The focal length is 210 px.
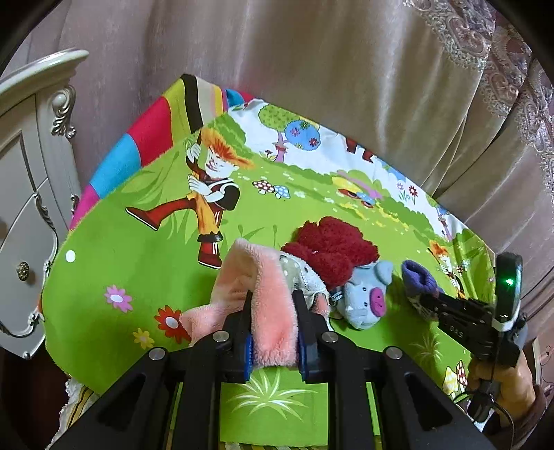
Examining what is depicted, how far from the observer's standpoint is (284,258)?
4.78 inches

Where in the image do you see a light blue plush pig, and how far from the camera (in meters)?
(367, 298), 0.212 meters

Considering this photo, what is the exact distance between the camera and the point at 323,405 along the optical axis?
0.486ft

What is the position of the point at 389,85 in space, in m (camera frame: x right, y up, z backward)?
(0.273, 0.361, -0.349)

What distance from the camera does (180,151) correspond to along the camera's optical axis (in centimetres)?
24.9

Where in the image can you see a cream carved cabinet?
(28, 194)

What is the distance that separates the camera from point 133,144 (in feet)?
0.557

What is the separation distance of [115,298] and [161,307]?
0.041 m

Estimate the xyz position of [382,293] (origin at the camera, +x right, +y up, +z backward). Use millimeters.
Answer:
(126, -62, -219)

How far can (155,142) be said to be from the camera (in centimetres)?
20.0

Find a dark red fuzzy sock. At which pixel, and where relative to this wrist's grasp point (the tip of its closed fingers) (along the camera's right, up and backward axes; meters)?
[329, 249], offset (0.059, 0.024, -0.088)

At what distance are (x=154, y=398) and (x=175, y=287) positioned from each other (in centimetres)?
14.5

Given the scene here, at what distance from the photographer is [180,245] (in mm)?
208

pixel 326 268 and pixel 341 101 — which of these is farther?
pixel 341 101

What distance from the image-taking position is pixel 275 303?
0.298ft

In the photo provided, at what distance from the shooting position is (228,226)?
25.4 centimetres

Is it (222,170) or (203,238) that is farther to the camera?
(222,170)

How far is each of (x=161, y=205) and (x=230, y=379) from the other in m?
0.205

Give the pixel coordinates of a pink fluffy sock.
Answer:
(267, 312)

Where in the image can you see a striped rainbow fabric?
(152, 128)

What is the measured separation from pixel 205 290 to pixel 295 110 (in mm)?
498

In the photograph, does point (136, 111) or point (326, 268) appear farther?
point (136, 111)

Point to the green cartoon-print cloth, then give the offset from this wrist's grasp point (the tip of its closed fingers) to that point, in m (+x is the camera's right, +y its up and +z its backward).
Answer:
(114, 249), offset (-0.134, 0.026, -0.015)
